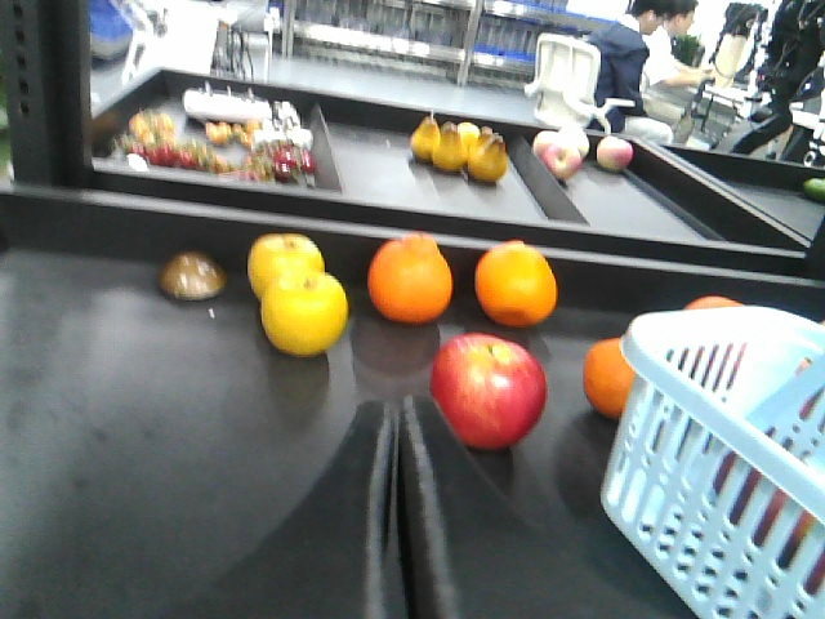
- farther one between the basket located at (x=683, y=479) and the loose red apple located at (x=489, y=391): The loose red apple.
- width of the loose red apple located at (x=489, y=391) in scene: 4 inches.
